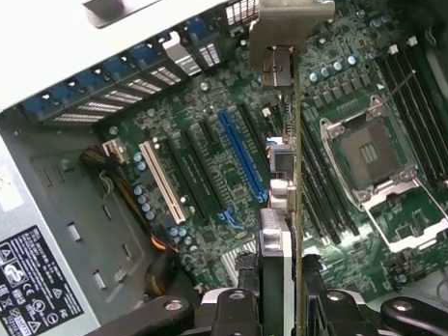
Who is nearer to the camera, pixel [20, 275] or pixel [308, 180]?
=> Pixel [20, 275]
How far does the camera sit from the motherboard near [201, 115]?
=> ~38.0 cm
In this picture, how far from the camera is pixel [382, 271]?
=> ~38.3 cm
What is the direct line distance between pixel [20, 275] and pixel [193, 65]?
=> ~20.2 cm
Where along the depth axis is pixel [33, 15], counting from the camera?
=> ~39.9 cm
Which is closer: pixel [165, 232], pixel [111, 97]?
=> Pixel [111, 97]
